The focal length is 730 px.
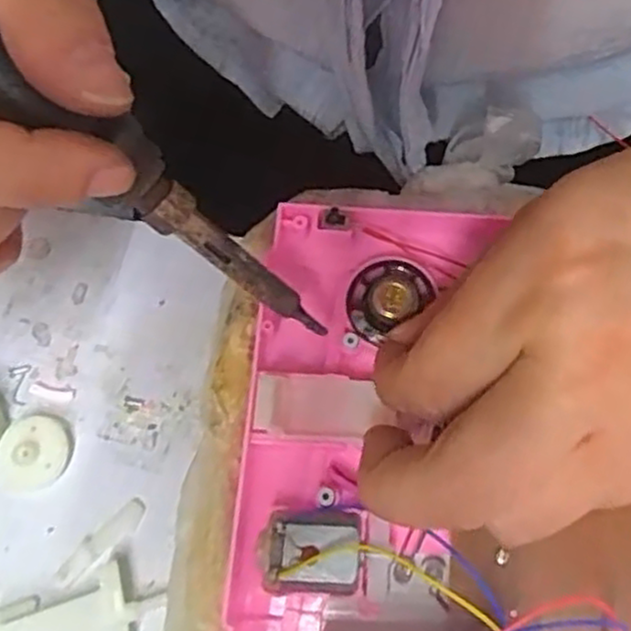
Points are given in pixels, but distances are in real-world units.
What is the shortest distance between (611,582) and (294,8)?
0.204 metres

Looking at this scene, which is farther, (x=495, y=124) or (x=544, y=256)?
(x=495, y=124)

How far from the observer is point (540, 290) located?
6.43 inches

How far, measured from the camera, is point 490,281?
0.566 ft

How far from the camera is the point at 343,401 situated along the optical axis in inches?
8.78

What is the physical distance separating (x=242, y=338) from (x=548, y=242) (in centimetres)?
10.2

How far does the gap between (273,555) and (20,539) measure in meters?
0.099

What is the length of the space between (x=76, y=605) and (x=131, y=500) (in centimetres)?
3.3

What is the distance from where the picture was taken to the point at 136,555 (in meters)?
0.255

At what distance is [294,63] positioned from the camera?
301 mm

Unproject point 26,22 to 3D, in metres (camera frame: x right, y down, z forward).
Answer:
(-0.061, -0.064, 0.157)

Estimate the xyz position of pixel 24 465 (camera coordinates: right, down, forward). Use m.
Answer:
(-0.093, 0.046, 0.261)

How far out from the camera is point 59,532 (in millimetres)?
259

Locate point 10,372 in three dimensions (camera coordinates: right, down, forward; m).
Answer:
(-0.104, 0.017, 0.275)

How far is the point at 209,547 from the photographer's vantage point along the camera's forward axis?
0.215 metres

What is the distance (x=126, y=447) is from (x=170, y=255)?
6.9 centimetres

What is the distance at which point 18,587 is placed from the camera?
0.835ft

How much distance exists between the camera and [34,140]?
0.154m

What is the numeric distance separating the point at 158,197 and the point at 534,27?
0.137 meters
